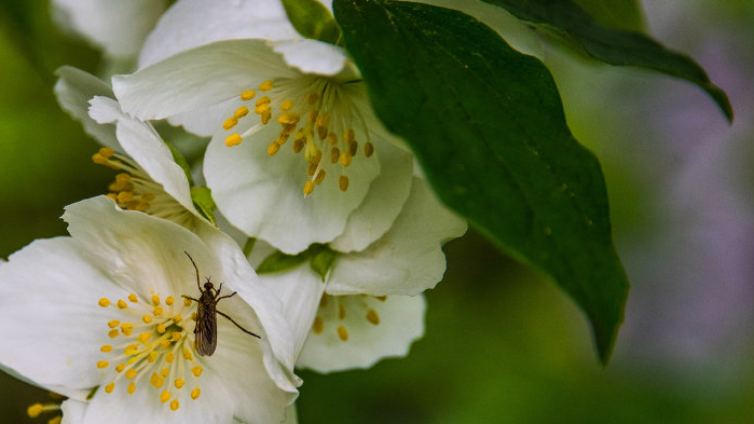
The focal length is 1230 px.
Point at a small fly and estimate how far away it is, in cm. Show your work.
Location: (209, 314)
Edges: (188, 252), (216, 350)
Span in the image = sqrt((216 - 188)^2 + (350 - 252)^2) = 102 px
True span ≈ 1.2 cm
Distance = focal length * true span / span in the image = 1230 * 1.2 / 102 = 14.5 cm
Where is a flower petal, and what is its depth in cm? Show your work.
Location: (199, 83)
Edges: (123, 106), (283, 58)
Span in the image = sqrt((283 - 123)^2 + (106 - 58)^2) = 167 px
True span ≈ 1.9 cm
Distance = focal length * true span / span in the image = 1230 * 1.9 / 167 = 14.0 cm
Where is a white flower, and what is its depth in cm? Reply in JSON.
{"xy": [125, 349], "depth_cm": 15.0}
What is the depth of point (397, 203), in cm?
13.8
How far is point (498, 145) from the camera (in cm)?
11.6
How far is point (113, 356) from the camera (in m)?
0.151
